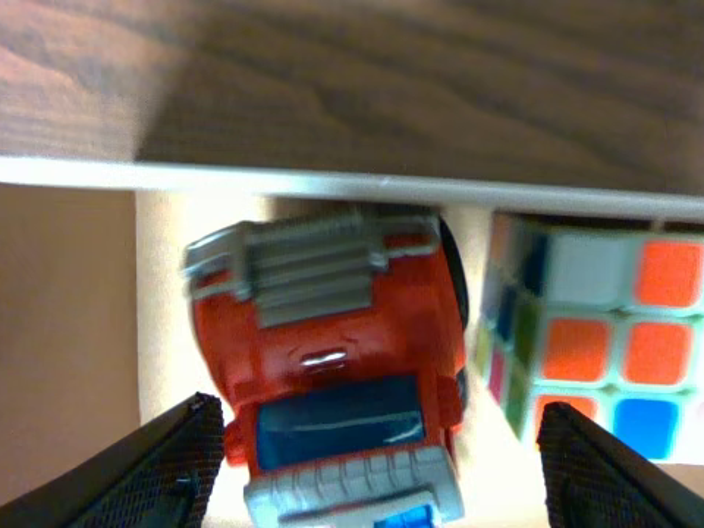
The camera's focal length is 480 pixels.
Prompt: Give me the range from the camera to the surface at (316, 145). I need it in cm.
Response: 16.1 cm, roughly.

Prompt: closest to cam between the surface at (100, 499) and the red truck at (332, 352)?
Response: Should be the surface at (100, 499).

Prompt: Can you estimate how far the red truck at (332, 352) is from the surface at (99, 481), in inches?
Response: They're about 1.7 in apart.

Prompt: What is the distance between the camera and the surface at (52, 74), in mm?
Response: Around 161 mm.

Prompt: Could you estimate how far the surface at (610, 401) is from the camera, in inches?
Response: Looks like 4.3 in.

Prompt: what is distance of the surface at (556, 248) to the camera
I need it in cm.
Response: Roughly 10.6 cm.

